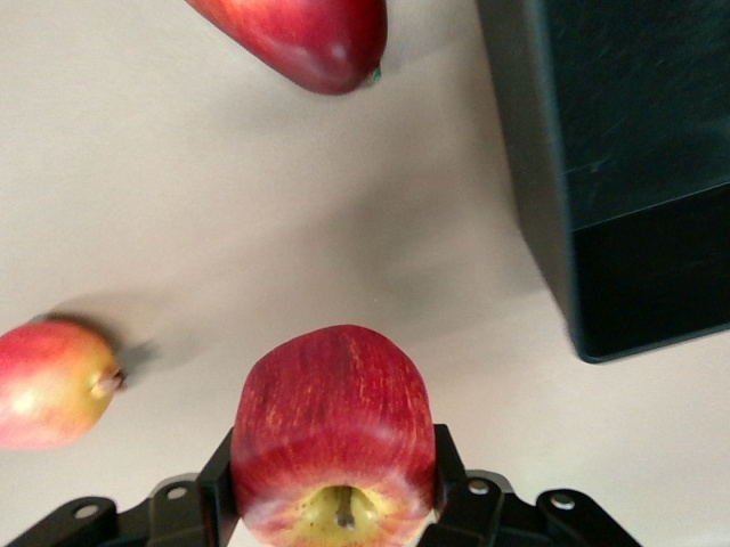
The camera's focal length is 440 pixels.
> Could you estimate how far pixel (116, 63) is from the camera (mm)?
Approximately 218 millimeters.
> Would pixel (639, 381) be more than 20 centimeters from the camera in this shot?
Yes.
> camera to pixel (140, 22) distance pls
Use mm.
Approximately 209 millimeters.
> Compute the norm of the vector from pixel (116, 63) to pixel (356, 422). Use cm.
Approximately 21.4 centimeters.
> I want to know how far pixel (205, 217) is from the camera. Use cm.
Approximately 26.3 centimeters.
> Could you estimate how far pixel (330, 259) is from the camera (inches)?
Approximately 11.1 inches.
